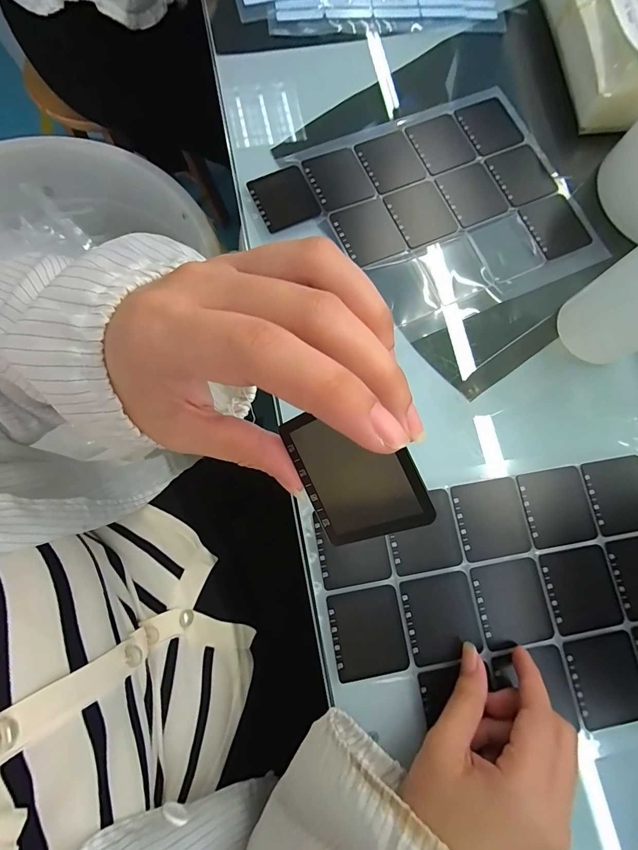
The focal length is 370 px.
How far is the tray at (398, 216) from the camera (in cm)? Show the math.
Endpoints: (267, 232), (523, 122)
Physical size: about 24.4 cm
Size in the image = sqrt((523 - 267)^2 + (232 - 122)^2) = 279 px
Depth = focal length * physical size / size in the image = 370 * 24.4 / 279 = 32.4 cm
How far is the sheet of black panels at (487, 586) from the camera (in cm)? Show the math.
Endpoints: (323, 588), (637, 588)
Physical size: about 22.5 cm
Size in the image = 637 - 323 = 314 px
Depth = focal length * physical size / size in the image = 370 * 22.5 / 314 = 26.5 cm
